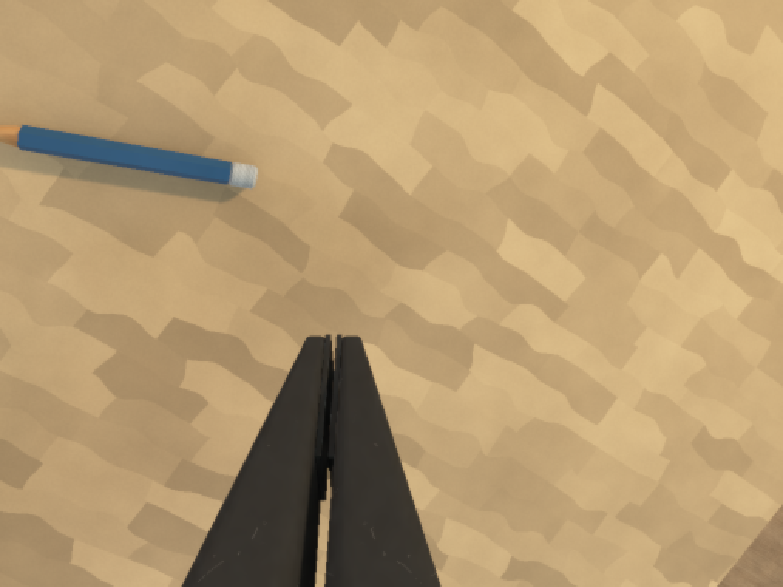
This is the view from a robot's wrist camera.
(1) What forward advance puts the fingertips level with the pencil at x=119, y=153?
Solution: 9.9 cm in the pointing direction.
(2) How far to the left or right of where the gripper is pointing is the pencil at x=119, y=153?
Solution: 8.2 cm to the left, approximately.
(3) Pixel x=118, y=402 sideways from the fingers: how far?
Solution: Approximately 9.5 cm to the left.
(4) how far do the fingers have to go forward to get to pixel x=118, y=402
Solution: 6.5 cm from the fingertips.
